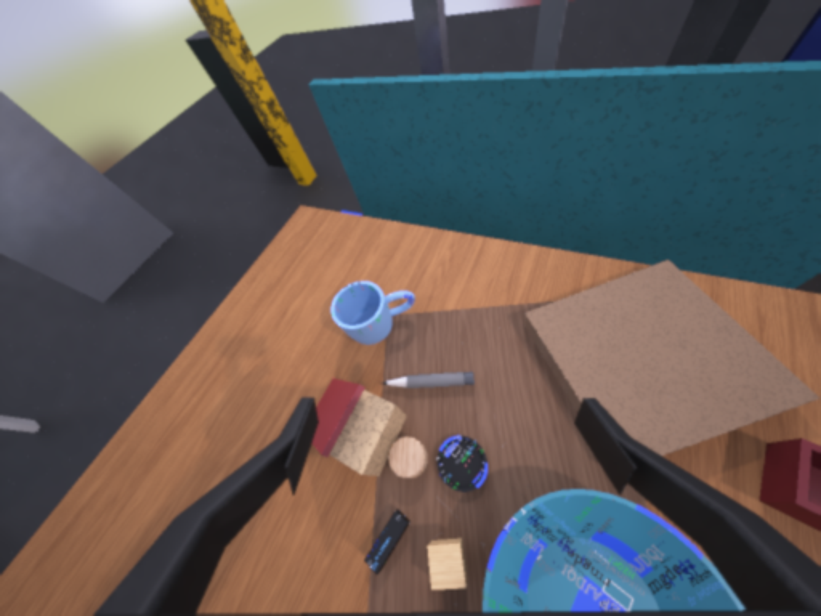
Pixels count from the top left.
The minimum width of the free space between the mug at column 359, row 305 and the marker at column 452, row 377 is 2.4 in.
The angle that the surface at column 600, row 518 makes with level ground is 53 deg.
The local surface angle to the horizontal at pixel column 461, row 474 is 1 deg.
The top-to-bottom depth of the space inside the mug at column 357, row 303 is 2.1 in.
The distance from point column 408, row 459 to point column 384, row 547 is 3.2 in.
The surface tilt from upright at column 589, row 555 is 90 deg.
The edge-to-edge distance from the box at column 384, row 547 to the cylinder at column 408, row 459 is 1.2 in.
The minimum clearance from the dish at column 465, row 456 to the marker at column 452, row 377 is 2.3 in.
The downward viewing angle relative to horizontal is 57 deg.
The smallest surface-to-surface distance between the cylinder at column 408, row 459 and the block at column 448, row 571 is 2.3 in.
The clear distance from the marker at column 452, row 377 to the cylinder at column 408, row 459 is 2.3 in.
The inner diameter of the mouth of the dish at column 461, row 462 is 1.9 in.
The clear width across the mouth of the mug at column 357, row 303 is 2.6 in.
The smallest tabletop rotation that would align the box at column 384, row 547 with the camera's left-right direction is 53 deg.
